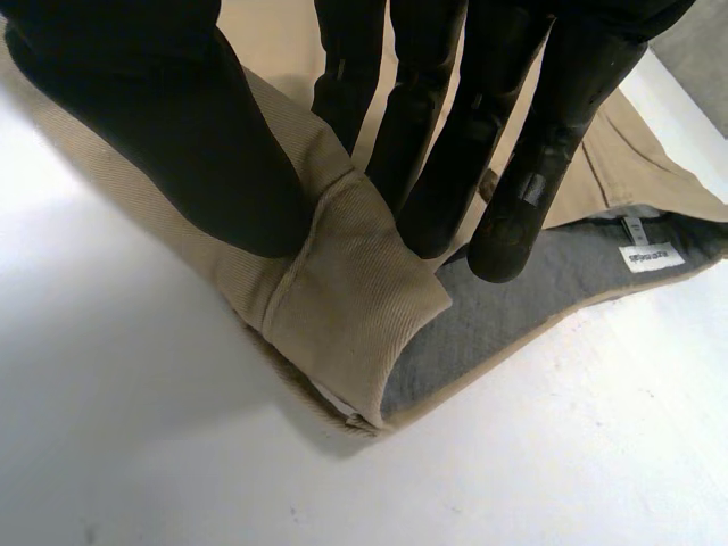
Q1. What's the range from the camera to the small white label at pixel (643, 257)? Reply in plain English.
A1. It's roughly 0.271 metres from the lens.

Q2. Depth comparison between pixel (462, 307) and pixel (634, 315): which is farther? Reply in plain English.
A2. Farther: pixel (634, 315)

Q3. Tell me: pixel (686, 258) or pixel (116, 465), which is nearer the camera? Reply in plain English.
A3. pixel (116, 465)

Q4. For this image, is pixel (129, 493) less than 0.19 metres away from the camera? Return a boolean.
A4. true

Q5. From the camera, how far is pixel (722, 423)? Reply in plain English.
A5. About 0.232 metres.

Q6. Need depth of pixel (651, 306) from the camera. Reply in plain English.
A6. The camera is 0.254 metres from pixel (651, 306).

Q7. The small white label at pixel (643, 257) is how far from pixel (116, 465)? Reply in plain English.
A7. I'd say 0.289 metres.

